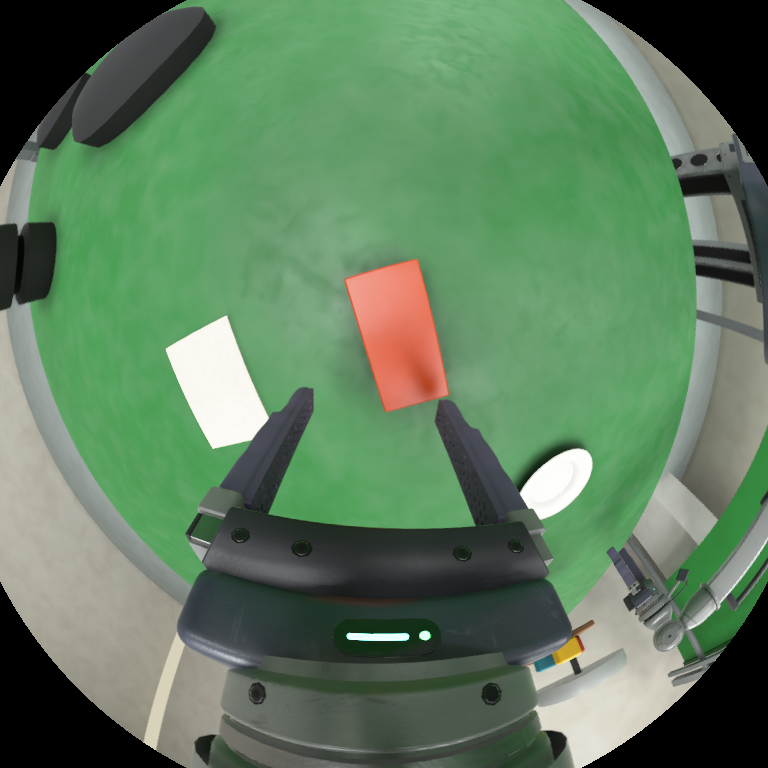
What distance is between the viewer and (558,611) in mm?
31

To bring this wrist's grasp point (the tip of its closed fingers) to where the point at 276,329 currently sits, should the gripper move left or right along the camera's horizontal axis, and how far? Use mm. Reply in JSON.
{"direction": "left", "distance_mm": 84}

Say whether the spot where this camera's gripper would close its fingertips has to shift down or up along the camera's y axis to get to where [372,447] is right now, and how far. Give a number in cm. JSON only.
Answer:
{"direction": "down", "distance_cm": 4.6}

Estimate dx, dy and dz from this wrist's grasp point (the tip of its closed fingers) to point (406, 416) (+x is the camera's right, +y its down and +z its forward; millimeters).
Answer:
(26, 15, 64)

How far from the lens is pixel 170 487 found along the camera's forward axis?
0.267m

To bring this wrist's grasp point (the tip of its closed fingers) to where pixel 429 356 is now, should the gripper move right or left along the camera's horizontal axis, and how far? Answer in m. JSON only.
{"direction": "right", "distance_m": 0.037}

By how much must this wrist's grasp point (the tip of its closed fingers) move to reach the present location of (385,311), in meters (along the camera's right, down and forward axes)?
(0.006, -0.061, -0.002)

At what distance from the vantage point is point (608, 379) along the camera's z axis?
0.742ft

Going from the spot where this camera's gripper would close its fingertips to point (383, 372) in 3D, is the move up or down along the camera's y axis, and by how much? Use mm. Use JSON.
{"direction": "up", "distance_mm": 22}

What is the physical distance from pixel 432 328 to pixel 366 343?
0.046m

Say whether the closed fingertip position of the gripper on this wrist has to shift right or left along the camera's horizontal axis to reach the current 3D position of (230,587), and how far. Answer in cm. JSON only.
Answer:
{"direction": "left", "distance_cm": 2.5}

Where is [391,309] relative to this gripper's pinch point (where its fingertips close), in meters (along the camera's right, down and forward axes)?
(0.010, -0.063, -0.002)

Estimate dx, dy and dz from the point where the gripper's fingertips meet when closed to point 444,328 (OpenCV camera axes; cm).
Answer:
(5.4, -5.9, 3.7)

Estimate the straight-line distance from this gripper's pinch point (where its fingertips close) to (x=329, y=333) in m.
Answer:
0.075

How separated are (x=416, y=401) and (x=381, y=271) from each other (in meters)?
0.095

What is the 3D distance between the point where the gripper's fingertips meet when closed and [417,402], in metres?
0.037

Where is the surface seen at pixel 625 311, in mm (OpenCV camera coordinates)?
(275, -82, 197)

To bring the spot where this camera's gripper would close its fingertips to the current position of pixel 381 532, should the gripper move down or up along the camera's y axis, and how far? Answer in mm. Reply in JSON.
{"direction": "down", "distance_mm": 22}

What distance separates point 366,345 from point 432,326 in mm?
46

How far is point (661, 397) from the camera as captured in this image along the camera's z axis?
242 millimetres
